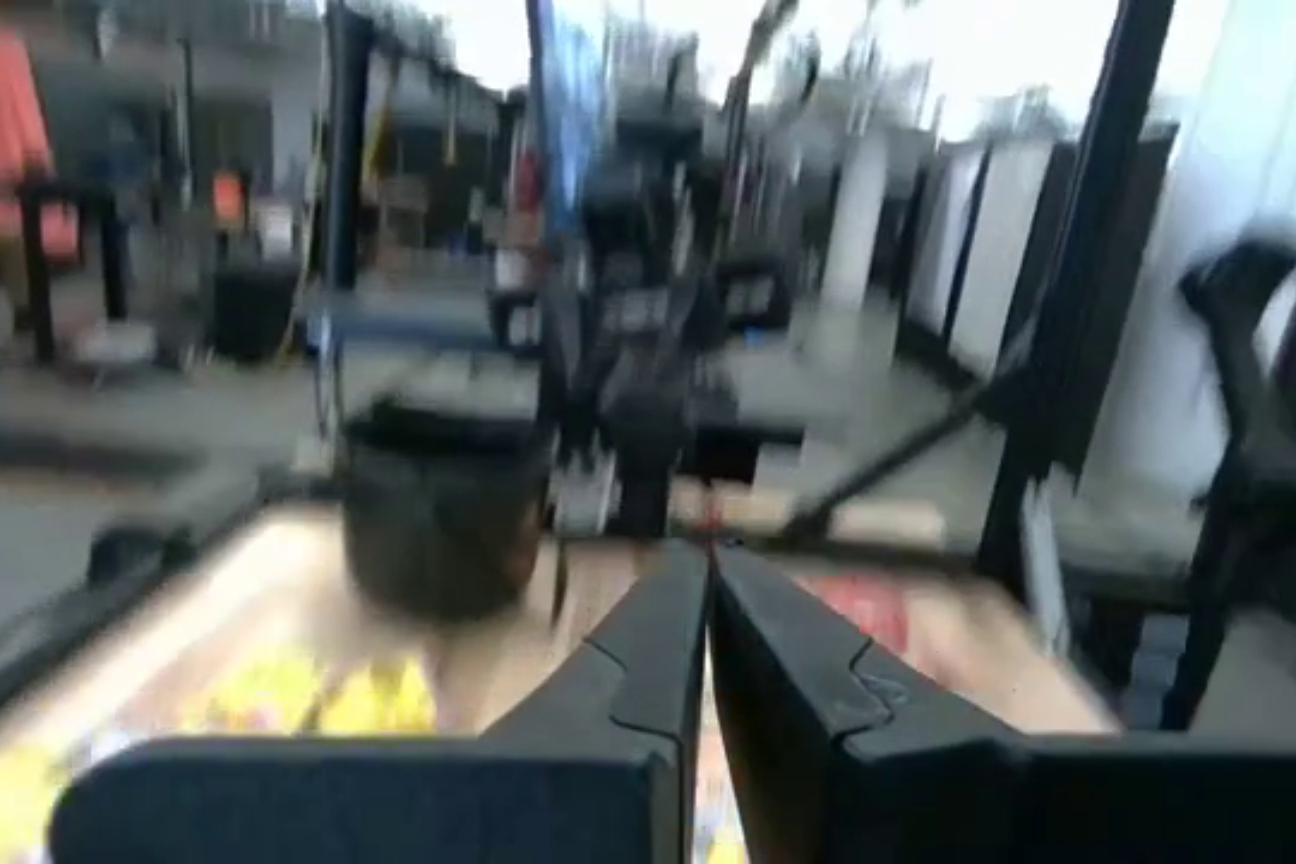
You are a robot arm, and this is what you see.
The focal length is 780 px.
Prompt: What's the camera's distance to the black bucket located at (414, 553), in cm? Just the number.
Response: 55.3

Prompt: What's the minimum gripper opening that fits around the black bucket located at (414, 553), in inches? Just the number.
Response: 5.6

